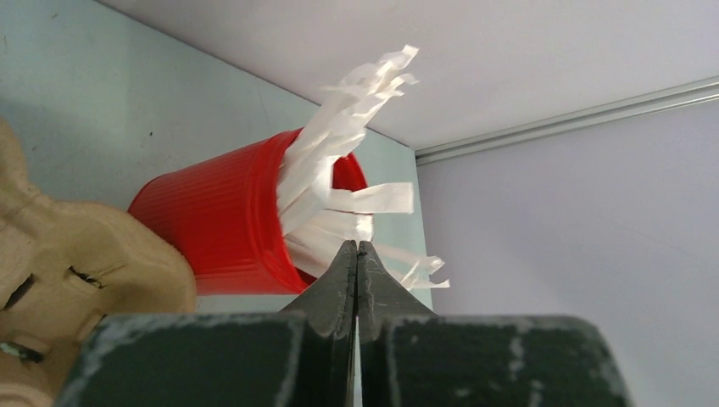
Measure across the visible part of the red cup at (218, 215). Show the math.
True span ≈ 8.8 cm
Edges: (213, 159), (226, 292)
Span in pixels = √((226 - 213)² + (292 - 159)²) = 134 px
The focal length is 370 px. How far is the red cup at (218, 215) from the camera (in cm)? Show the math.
Distance from the camera = focal length × true span / span in pixels = 370 × 8.8 / 134 = 24.3 cm
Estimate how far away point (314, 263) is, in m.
0.23
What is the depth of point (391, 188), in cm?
17.5
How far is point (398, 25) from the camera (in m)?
0.35
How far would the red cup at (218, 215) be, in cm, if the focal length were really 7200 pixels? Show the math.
Distance from the camera = focal length × true span / span in pixels = 7200 × 8.8 / 134 = 472.8 cm
